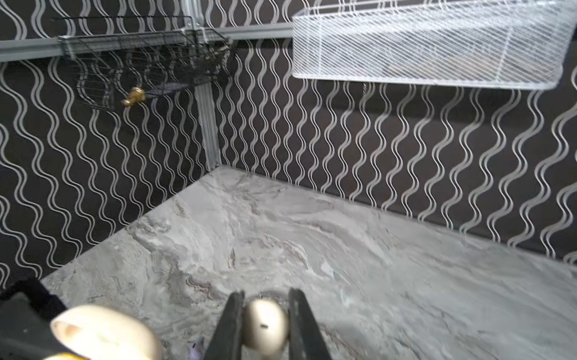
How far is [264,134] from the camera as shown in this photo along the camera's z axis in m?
0.798

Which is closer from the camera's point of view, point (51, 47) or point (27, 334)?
point (27, 334)

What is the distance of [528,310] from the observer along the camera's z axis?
0.459 meters

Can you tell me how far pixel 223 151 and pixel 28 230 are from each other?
1.775ft

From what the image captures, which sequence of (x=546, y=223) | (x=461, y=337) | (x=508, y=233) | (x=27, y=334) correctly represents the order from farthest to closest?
(x=508, y=233) > (x=546, y=223) > (x=461, y=337) > (x=27, y=334)

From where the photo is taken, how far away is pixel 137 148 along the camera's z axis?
666 mm

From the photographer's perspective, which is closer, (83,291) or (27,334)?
(27,334)

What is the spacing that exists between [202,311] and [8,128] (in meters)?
0.467

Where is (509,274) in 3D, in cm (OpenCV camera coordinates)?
(38.5, 15.2, 51.7)

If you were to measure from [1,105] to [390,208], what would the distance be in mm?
837

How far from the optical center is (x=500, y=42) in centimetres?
37.1

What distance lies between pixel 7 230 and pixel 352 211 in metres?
0.723

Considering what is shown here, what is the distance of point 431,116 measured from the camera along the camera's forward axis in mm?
577

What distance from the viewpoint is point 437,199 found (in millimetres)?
641

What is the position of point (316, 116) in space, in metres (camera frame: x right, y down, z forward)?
(0.070, -0.160, 0.697)

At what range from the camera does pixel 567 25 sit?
0.340m

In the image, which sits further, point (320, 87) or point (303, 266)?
point (320, 87)

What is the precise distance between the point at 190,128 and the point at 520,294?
0.838 m

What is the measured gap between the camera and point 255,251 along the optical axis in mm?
554

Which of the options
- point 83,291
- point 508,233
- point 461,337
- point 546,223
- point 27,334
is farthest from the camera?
point 508,233

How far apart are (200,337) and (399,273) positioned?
0.358m

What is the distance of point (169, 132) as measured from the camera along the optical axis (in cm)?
74.2

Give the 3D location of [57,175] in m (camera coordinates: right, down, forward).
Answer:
(-0.492, -0.008, 0.515)
